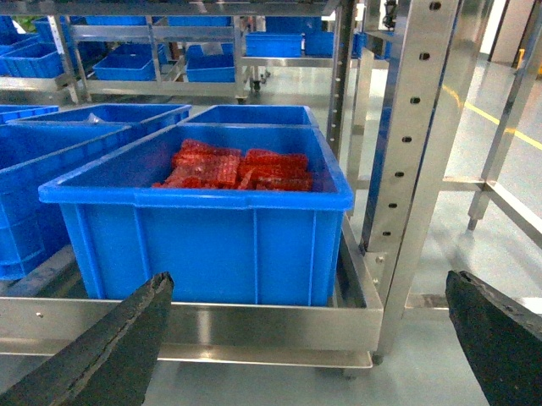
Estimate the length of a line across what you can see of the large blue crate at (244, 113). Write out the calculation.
True span ≈ 35.2 cm
Edge pixels: (200, 112), (314, 116)
Span in pixels = √((314 - 200)² + (116 - 112)²) = 114 px
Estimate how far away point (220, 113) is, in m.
1.263
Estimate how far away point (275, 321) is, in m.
0.422
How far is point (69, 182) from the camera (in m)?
0.411
